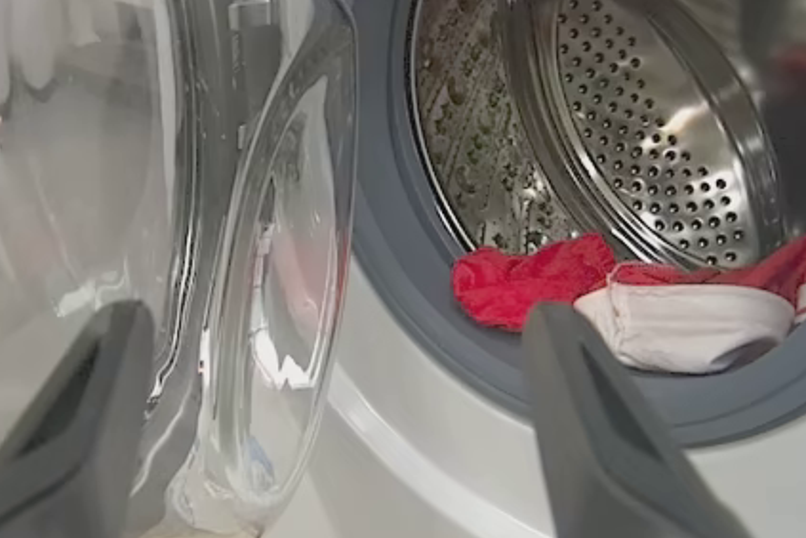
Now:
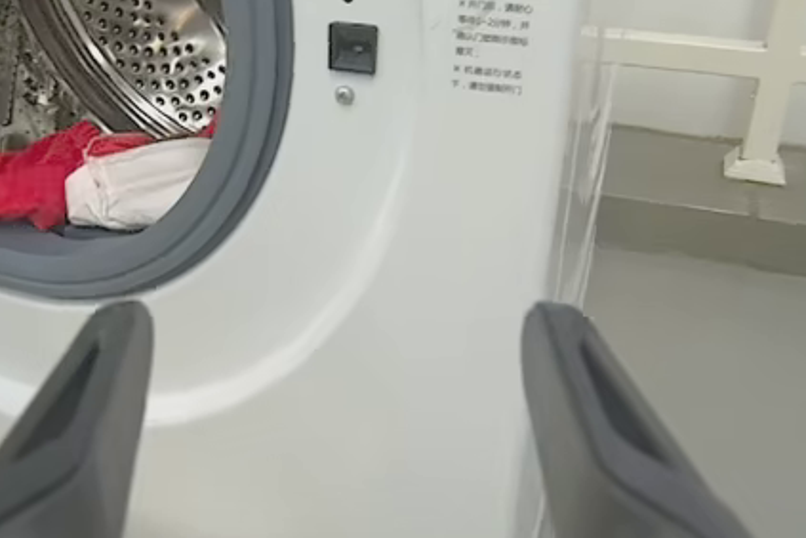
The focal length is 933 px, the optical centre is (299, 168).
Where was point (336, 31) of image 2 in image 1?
out of view
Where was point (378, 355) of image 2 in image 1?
out of view
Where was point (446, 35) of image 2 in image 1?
out of view
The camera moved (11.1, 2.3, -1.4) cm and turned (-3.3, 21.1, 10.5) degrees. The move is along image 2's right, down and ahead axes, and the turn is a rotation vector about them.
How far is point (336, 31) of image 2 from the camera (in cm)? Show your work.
Same point in image 1: out of view, so can't triangulate
Depth by eye ~ 40.6 cm
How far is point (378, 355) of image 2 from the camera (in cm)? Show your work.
Same point in image 1: out of view, so can't triangulate
Depth by eye ~ 44.5 cm
